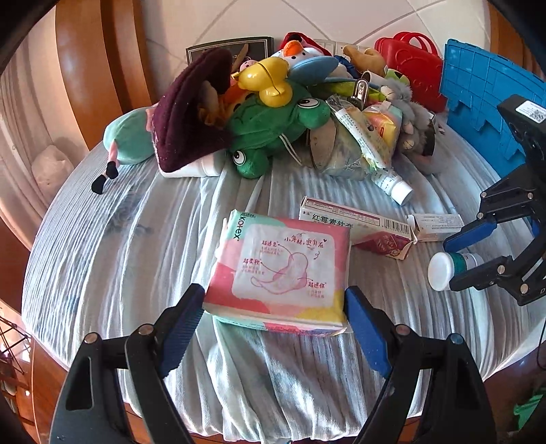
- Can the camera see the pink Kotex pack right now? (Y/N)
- Y
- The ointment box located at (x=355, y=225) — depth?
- 15.6cm
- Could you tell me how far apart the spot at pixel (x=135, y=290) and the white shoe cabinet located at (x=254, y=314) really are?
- not in this picture
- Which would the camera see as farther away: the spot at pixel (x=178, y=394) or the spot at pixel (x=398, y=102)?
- the spot at pixel (x=398, y=102)
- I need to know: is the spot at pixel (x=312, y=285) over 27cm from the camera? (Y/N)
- N
